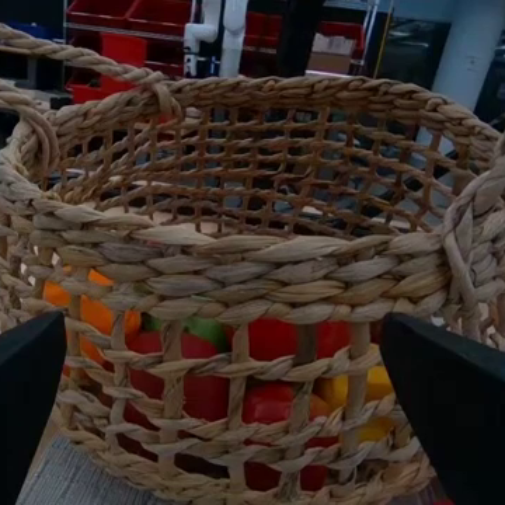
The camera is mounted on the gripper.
For a straight-on approach to the fruit at pixel 265,404, what lateral and vertical repositioning does the gripper need first in centimeters?
Right by 1.9 cm, down by 5.8 cm

How far should I advance the hand so its fingertips are level with the basket at pixel 240,201 in centimeters?
30.7 cm

Is the basket at pixel 240,201 sitting left or right of the fingertips?
Right

